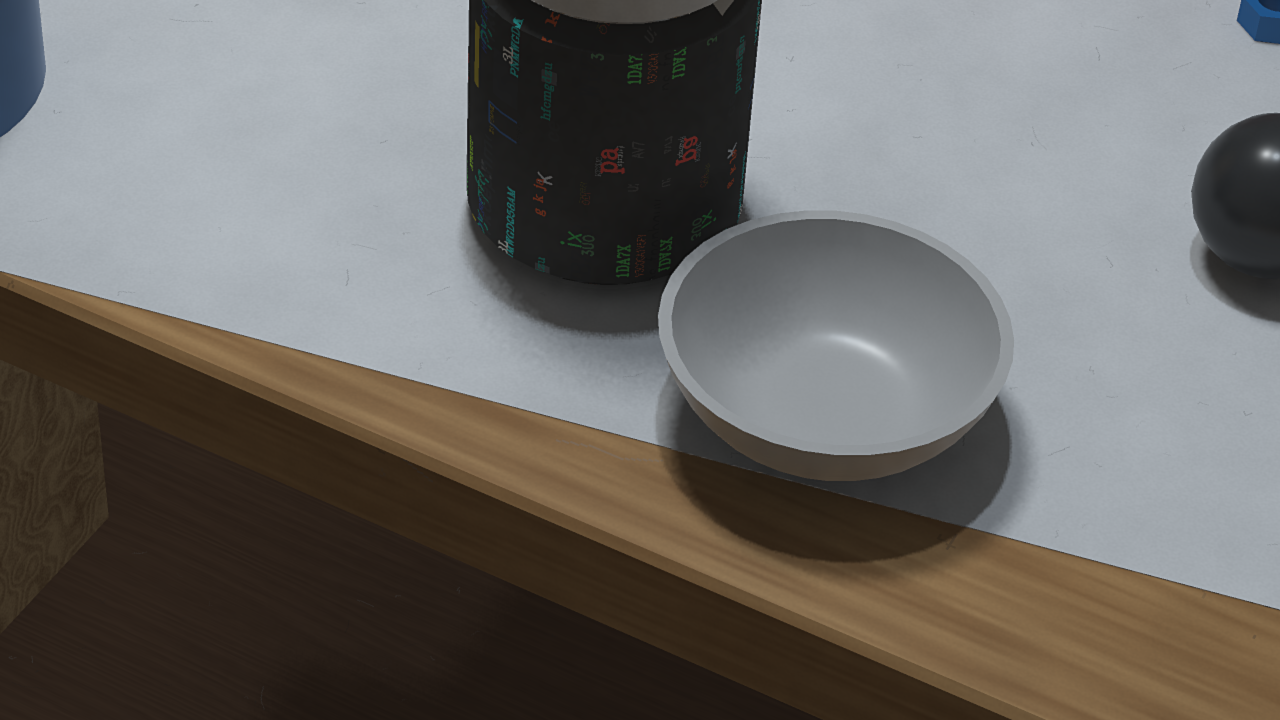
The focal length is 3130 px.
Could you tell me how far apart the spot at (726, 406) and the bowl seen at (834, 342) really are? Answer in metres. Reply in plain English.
Between the spot at (726, 406) and the bowl seen at (834, 342), the distance is 0.036 meters.

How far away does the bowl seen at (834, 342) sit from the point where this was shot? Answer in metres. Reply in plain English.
Along the camera's viewing axis, the bowl seen at (834, 342) is 0.731 meters out.

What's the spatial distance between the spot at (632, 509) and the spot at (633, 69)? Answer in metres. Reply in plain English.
The Euclidean distance from the spot at (632, 509) to the spot at (633, 69) measures 0.098 meters.

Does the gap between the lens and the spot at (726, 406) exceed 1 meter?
no

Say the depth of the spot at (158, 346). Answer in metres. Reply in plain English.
Looking through the camera, the spot at (158, 346) is about 0.726 meters away.

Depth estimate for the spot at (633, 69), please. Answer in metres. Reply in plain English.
The image puts the spot at (633, 69) at a depth of 0.694 meters.

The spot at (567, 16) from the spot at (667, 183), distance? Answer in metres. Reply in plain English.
The 3D distance between the spot at (567, 16) and the spot at (667, 183) comes to 0.050 meters.

